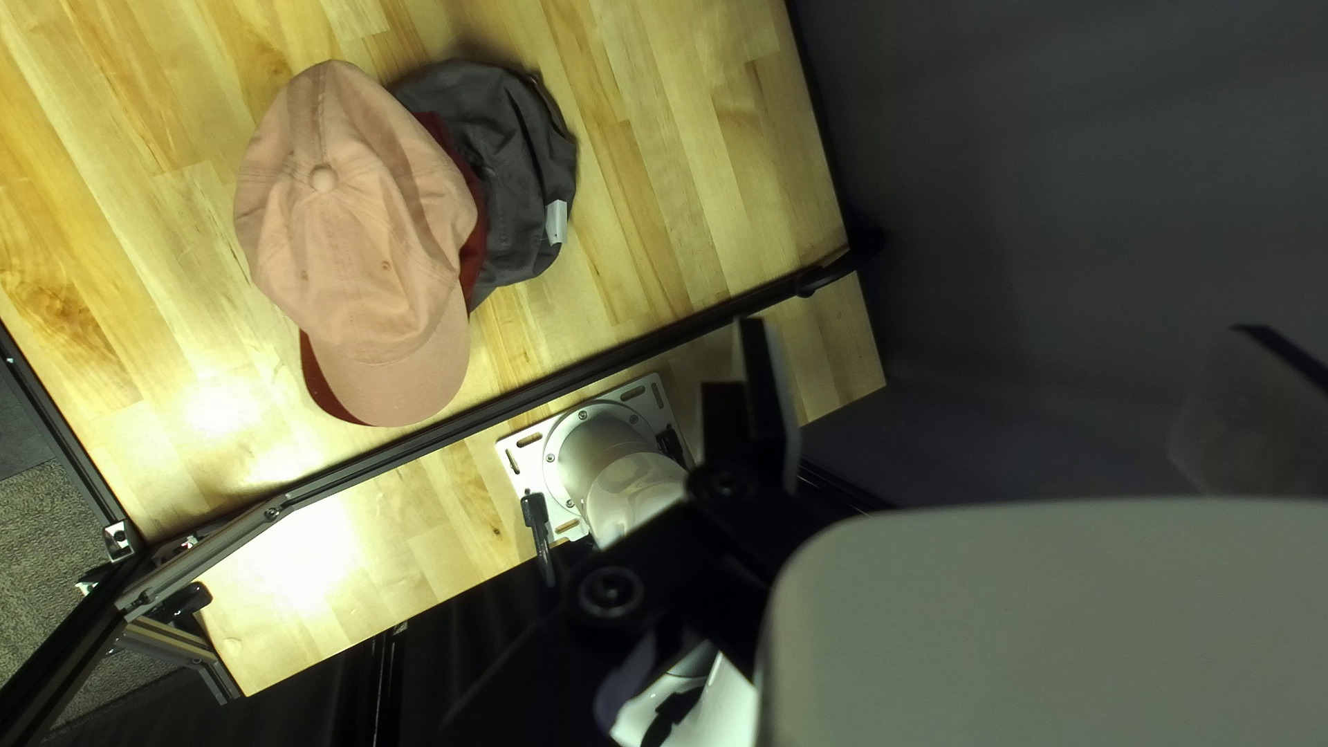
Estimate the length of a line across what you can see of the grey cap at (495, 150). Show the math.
Actual size: about 18.6 cm
Edges: (461, 59), (540, 271)
Size in pixels = sqrt((540 - 461)^2 + (271 - 59)^2) = 226 px
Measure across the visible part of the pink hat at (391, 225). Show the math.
Actual size: about 16.6 cm
Edges: (279, 306), (462, 176)
Size in pixels = sqrt((462 - 279)^2 + (306 - 176)^2) = 224 px
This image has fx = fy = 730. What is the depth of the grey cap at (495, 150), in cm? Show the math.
Distance from the camera = focal length * actual size / size in pixels = 730 * 18.6 / 226 = 60.1 cm
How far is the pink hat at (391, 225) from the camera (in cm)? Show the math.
Distance from the camera = focal length * actual size / size in pixels = 730 * 16.6 / 224 = 54.1 cm
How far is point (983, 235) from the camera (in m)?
0.642
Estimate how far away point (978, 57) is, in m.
0.570
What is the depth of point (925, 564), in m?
0.071
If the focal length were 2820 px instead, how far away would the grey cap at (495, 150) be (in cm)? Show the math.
Distance from the camera = focal length * actual size / size in pixels = 2820 * 18.6 / 226 = 232.1 cm
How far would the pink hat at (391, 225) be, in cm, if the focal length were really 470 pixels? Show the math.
Distance from the camera = focal length * actual size / size in pixels = 470 * 16.6 / 224 = 34.8 cm
